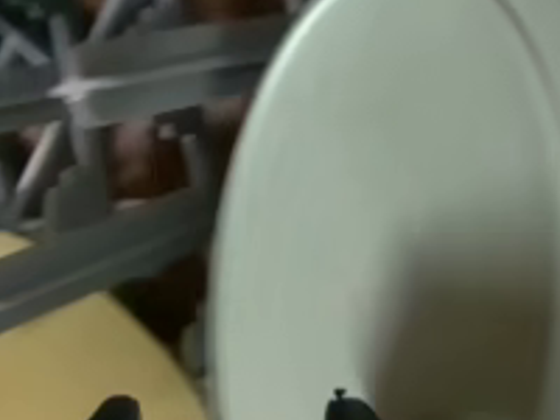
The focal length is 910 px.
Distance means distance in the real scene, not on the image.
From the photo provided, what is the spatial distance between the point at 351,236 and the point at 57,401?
0.101 meters

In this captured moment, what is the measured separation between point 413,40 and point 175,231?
10.6cm

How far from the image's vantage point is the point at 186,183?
0.226 metres

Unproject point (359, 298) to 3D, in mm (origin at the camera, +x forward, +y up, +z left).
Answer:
(108, -10, -9)

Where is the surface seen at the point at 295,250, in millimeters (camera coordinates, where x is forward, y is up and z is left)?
(117, -5, -2)

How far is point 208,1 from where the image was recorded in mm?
214

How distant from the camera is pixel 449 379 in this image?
0.096m

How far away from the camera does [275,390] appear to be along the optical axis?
11.8cm

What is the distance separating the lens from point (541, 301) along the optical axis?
0.087 m

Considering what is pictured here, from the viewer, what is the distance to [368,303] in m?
0.107

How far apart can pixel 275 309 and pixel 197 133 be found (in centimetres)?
10.5

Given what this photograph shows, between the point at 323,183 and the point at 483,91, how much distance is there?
0.027 metres

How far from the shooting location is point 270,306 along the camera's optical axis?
12.0 centimetres

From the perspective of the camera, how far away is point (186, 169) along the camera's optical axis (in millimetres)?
223

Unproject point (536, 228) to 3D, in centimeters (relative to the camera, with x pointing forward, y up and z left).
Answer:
(8.8, -0.2, -2.4)

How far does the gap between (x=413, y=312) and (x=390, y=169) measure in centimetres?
1.6

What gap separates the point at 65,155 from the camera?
24.5cm
